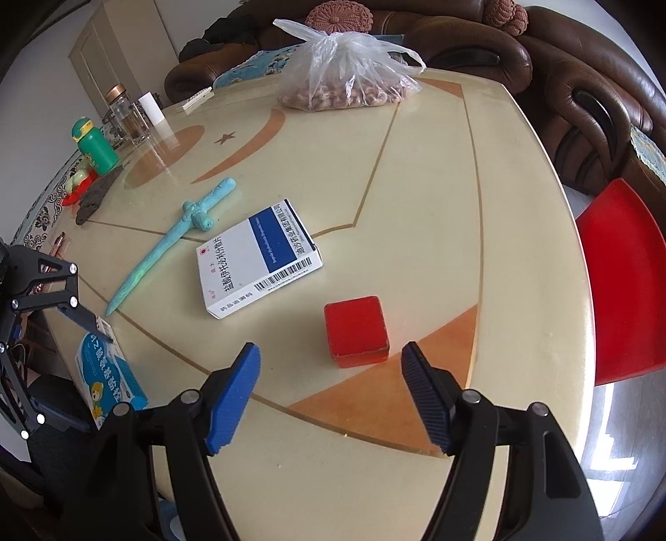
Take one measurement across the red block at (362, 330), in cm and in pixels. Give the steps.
True size ~ 2.9 cm
Edges: (327, 337), (385, 327)
Size in pixels = sqrt((385 - 327)**2 + (337 - 327)**2) = 59 px
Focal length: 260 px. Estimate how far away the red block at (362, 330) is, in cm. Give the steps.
Depth = focal length * true size / size in pixels = 260 * 2.9 / 59 = 12.8 cm
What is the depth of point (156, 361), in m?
0.166
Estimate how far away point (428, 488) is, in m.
0.100
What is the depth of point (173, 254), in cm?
21.9
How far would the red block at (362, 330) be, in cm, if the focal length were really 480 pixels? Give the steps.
Depth = focal length * true size / size in pixels = 480 * 2.9 / 59 = 23.6 cm
